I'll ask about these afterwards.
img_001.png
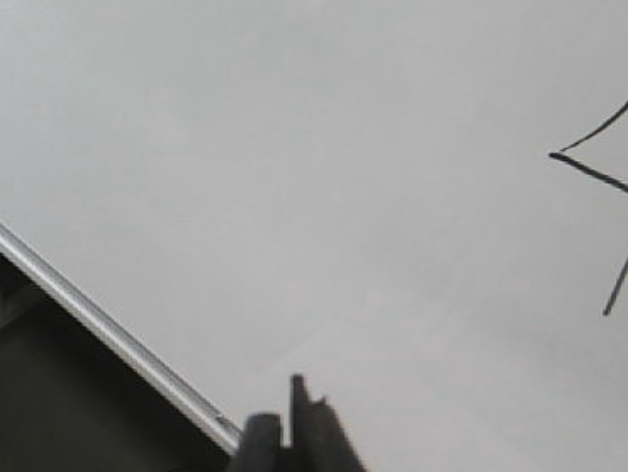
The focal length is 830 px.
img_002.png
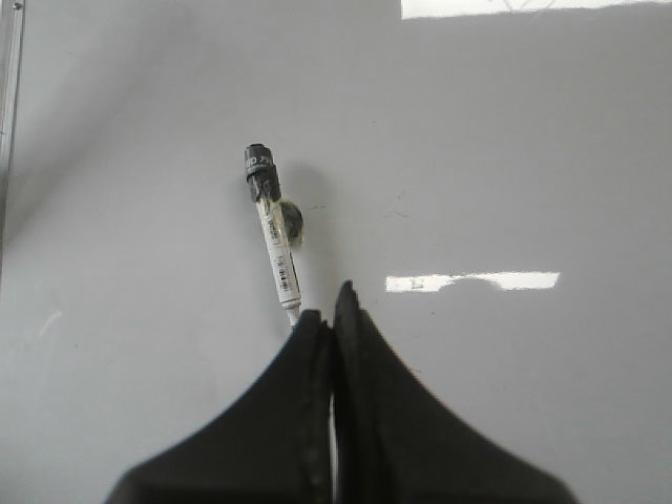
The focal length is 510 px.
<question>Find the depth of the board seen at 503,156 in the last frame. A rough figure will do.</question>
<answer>around 38 cm</answer>
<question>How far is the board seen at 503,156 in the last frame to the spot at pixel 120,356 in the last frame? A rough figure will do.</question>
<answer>around 31 cm</answer>
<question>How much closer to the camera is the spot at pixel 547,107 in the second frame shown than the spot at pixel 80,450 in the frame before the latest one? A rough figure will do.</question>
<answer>87 cm</answer>
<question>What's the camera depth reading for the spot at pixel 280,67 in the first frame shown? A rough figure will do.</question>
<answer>around 44 cm</answer>
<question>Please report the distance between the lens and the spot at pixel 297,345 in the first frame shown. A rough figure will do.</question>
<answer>around 46 cm</answer>
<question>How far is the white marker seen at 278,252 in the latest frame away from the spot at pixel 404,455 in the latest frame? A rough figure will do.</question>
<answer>around 29 cm</answer>
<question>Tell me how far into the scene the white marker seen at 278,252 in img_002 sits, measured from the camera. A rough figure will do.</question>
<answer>around 35 cm</answer>
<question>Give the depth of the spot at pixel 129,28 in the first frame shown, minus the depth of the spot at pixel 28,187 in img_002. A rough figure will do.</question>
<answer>11 cm</answer>
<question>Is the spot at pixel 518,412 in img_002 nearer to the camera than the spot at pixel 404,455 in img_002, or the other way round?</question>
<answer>the spot at pixel 404,455 in img_002</answer>
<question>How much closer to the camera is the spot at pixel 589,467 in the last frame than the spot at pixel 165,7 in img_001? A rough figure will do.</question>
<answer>14 cm</answer>
